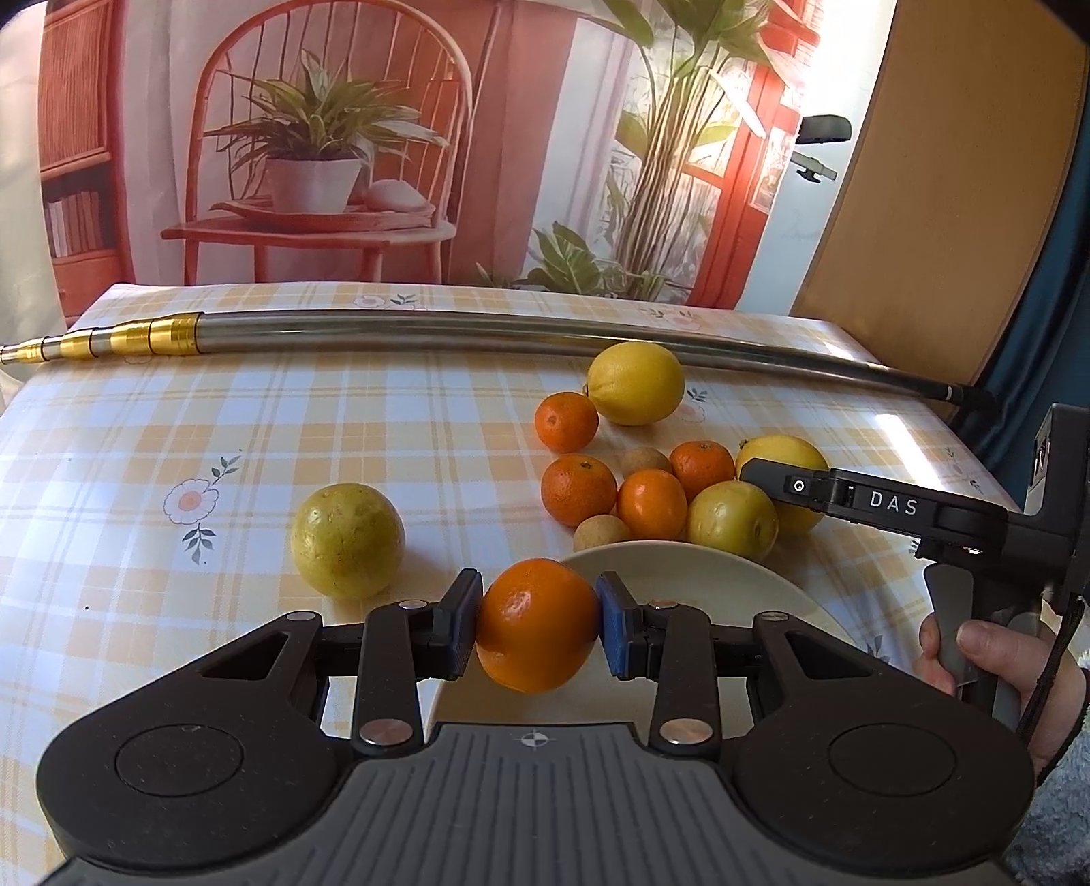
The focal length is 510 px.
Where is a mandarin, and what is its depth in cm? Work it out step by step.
Location: (539, 617)
Opposite edges: (483, 600), (588, 653)
Apparent span = √((588 − 483)² + (653 − 600)²) = 118 px
True span ≈ 3.1 cm
Distance from the camera = focal length × true span / apparent span = 510 × 3.1 / 118 = 13.4 cm
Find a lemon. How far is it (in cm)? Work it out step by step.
Location: (633, 382)
Opposite edges: (587, 383), (684, 383)
Apparent span = 684 − 587 = 97 px
True span ≈ 6.0 cm
Distance from the camera = focal length × true span / apparent span = 510 × 6.0 / 97 = 31.5 cm
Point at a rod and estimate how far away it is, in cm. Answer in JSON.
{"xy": [225, 330], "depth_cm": 29.4}
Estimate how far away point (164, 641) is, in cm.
15.9
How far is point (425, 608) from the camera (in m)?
0.108
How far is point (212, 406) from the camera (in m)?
0.265
